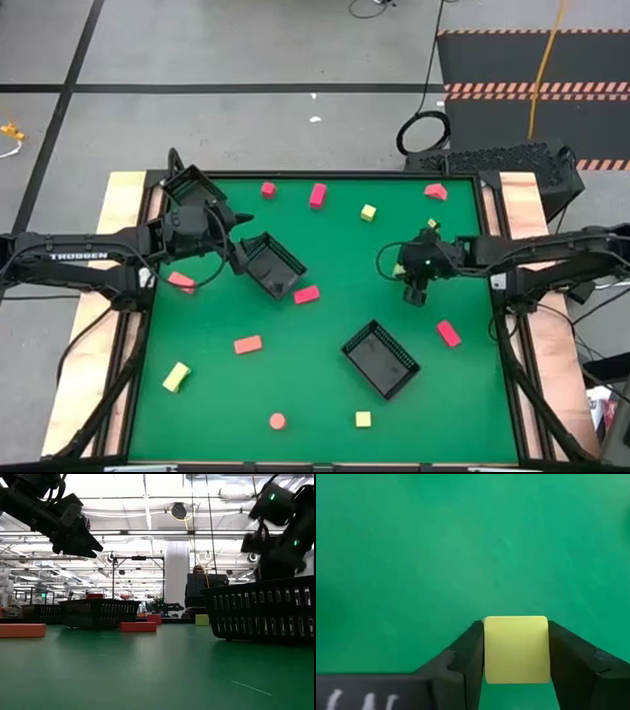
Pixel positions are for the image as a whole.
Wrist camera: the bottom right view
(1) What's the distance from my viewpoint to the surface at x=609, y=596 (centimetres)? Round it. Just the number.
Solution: 16
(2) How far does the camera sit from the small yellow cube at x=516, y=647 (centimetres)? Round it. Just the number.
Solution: 9
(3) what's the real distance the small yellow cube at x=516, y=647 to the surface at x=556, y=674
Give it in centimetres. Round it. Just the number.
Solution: 2
